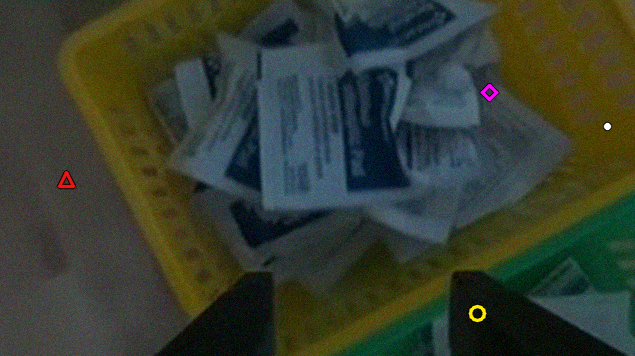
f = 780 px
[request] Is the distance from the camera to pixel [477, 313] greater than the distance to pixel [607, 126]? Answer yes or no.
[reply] no
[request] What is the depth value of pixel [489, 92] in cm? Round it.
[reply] 26
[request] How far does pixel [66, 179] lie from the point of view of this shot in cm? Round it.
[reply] 27
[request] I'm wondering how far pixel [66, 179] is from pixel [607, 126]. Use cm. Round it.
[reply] 18
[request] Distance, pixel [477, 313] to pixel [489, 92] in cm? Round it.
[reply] 17
